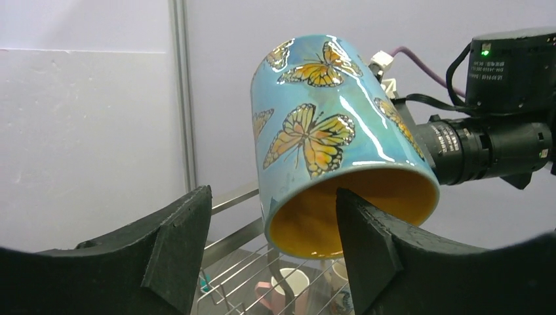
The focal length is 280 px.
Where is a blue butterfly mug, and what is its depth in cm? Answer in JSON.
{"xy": [334, 141], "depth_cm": 12.1}
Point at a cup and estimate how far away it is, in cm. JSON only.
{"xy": [297, 281], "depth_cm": 62.7}
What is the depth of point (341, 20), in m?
0.626
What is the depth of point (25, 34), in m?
0.453
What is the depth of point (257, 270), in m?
0.800
